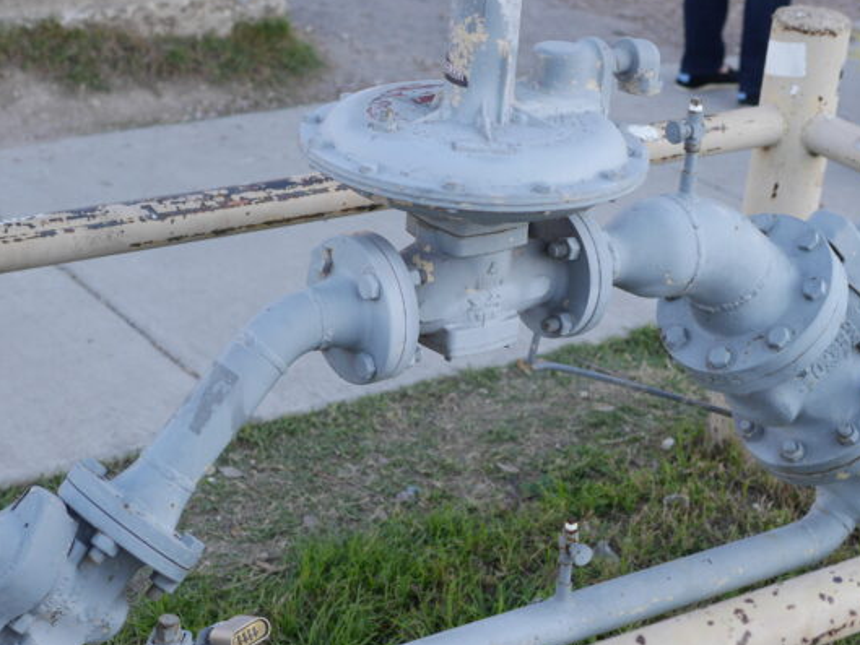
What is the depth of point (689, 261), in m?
2.031
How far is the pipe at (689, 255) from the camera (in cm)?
209.0
